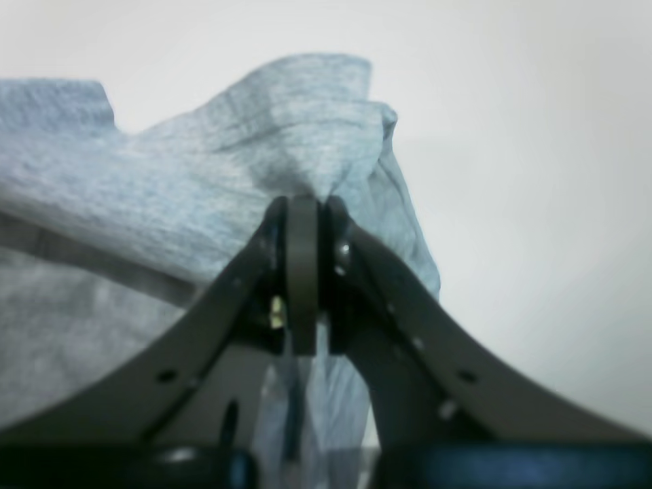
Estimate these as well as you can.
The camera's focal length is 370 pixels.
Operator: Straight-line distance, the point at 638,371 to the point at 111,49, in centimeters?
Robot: 39.8
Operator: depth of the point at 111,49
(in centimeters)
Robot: 20.1
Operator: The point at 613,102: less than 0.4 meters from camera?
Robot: yes
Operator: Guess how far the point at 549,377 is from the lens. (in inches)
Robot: 9.6
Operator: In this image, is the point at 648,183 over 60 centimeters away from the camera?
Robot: no
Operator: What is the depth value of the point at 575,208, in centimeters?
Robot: 26.0
